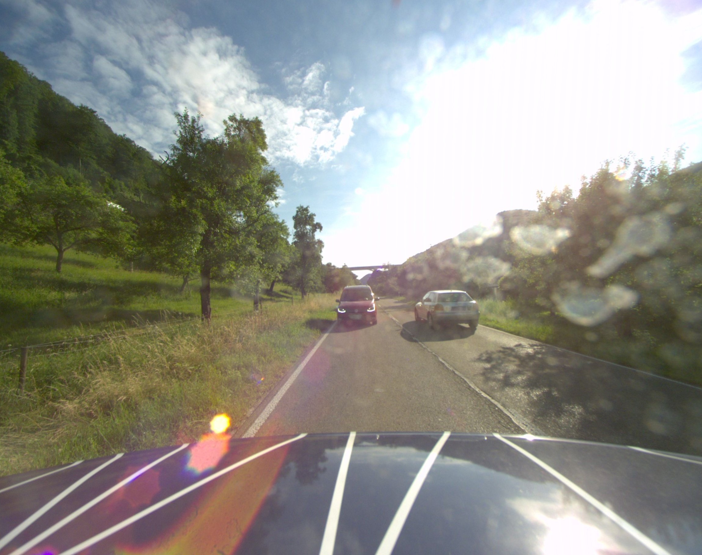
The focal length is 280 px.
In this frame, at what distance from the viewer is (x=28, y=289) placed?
1087 centimetres

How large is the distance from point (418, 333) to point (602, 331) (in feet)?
30.2

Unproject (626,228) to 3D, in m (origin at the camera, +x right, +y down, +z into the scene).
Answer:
(7.85, -1.37, 7.95)

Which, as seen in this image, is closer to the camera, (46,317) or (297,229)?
(46,317)

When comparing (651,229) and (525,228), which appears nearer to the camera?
(651,229)

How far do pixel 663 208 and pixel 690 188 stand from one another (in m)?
1.98

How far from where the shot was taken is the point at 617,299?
8363 mm

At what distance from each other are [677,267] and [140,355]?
14.7 metres

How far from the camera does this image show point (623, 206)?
25.5 feet

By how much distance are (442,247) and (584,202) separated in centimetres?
2152

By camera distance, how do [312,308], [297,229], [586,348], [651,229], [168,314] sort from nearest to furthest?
[586,348] < [651,229] < [168,314] < [312,308] < [297,229]

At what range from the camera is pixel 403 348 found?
7589 millimetres

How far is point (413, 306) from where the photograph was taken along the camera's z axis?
24.4 metres

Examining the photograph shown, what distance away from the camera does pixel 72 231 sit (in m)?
15.3

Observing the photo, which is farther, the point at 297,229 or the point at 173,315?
the point at 297,229

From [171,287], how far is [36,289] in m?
7.54

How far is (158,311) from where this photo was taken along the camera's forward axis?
13.0 meters

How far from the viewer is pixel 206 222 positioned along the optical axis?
30.8 ft

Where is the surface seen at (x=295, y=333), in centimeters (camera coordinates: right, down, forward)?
(-188, 193, 936)

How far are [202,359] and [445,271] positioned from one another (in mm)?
28656

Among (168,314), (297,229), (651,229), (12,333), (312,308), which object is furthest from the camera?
(297,229)

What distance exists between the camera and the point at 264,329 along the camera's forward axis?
33.8 feet

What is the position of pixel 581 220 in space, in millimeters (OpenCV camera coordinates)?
(7096, -1721, 8611)
